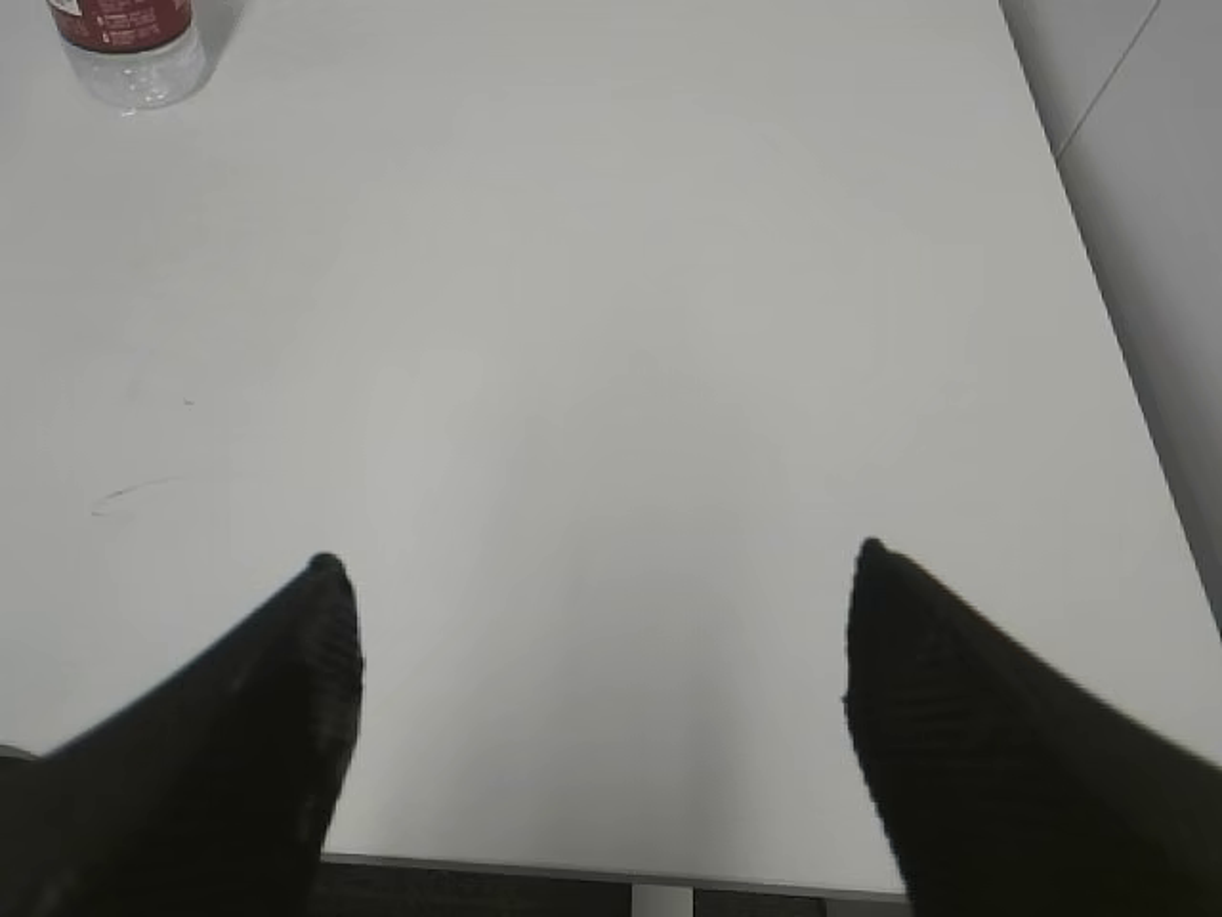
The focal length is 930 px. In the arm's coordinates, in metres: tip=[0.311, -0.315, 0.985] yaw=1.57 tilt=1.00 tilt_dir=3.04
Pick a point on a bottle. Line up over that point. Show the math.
Bottle: pixel (138, 56)
Spot straight below the gripper: (489, 871)
Gap right in the image ~ -0.186 m
Gap up in the image ~ 0.351 m
Image right, in the arm's axes = (cos(yaw), sin(yaw)) = (cos(1.57), sin(1.57)) = (0.001, 1.000)
Image up, in the arm's axes = (-sin(yaw), cos(yaw)) = (-1.000, 0.001)
Move = gap right * image right + gap up * image up = -0.186 * (0.001, 1.000) + 0.351 * (-1.000, 0.001) = (-0.351, -0.186) m
Target = tip + move = (0.311, -0.315) + (-0.351, -0.186) = (-0.040, -0.501) m
Distance to move = sqrt((-0.351)**2 + (-0.186)**2) = 0.397 m
Already lined up (within 0.02 m)? 0.397 >= 0.02, so no
